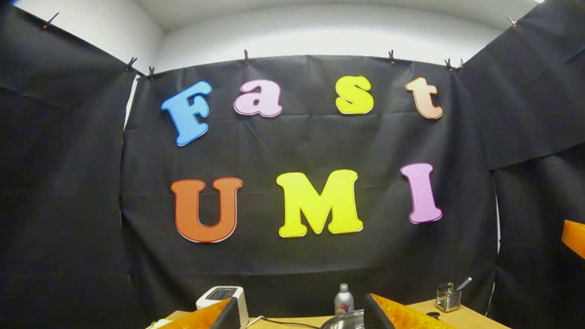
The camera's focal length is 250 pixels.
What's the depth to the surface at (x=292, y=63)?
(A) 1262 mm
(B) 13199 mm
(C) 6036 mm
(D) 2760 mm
A

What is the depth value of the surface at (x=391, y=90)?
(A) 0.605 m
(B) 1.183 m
B

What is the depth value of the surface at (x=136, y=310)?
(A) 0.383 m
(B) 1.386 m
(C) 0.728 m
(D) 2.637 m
C

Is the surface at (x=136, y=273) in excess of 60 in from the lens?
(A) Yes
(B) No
B

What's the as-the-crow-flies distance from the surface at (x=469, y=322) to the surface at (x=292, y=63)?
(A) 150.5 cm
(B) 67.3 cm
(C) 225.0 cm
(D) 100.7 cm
A

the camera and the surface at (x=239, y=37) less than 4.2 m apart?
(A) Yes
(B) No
A

